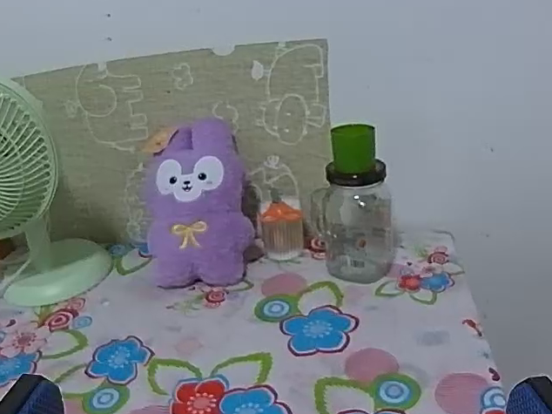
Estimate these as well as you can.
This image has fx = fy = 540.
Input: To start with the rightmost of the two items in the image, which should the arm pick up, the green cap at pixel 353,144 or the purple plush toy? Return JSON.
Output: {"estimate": "the green cap"}
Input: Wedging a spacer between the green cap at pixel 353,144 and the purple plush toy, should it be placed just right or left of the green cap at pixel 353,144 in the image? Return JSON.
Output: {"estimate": "left"}
